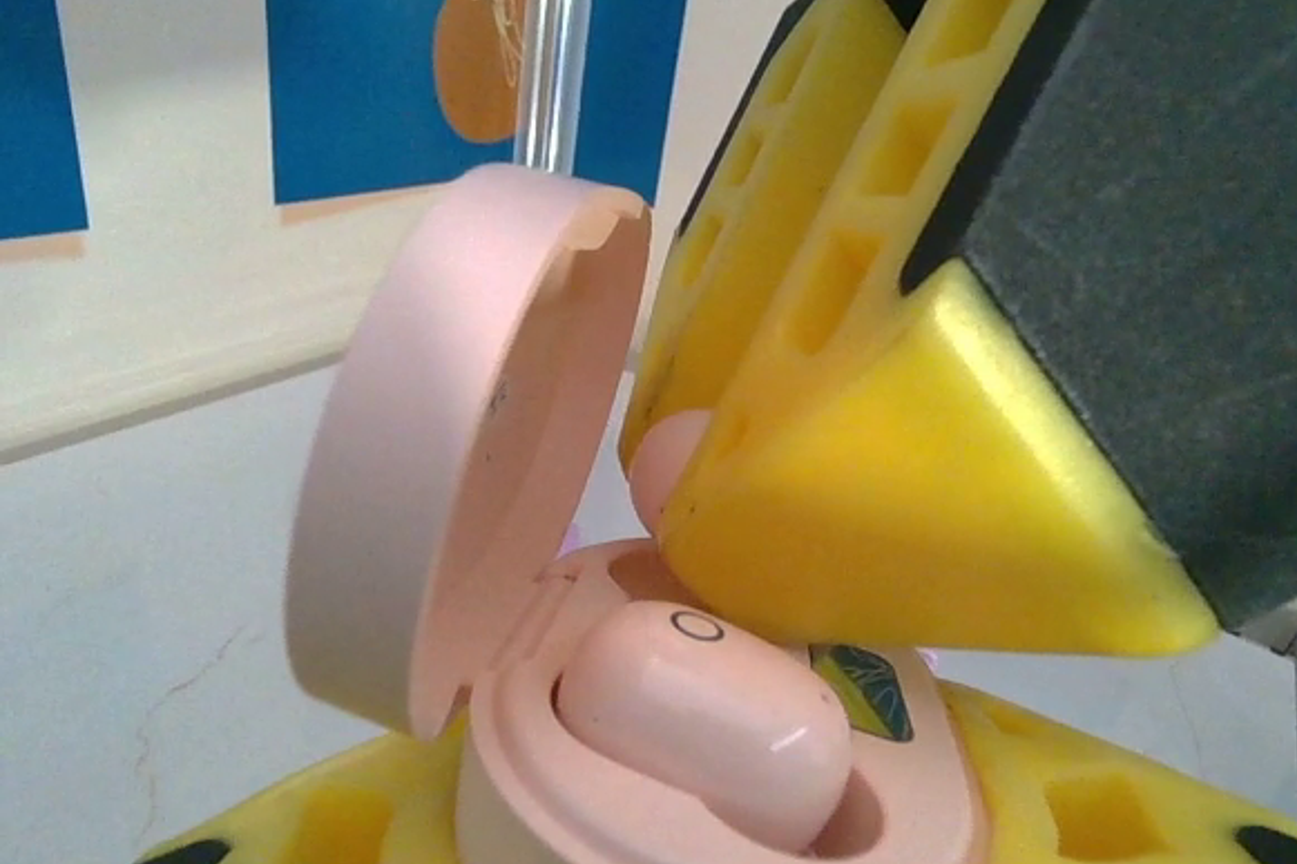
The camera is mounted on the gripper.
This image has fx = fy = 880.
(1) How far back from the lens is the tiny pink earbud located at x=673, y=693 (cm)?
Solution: 6 centimeters or so.
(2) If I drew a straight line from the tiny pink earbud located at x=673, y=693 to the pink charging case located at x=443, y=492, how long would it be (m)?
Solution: Close to 0.02 meters.
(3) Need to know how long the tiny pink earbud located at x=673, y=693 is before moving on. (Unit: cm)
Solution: close to 2 centimeters
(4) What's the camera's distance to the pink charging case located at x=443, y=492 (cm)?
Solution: Looks like 4 centimeters.
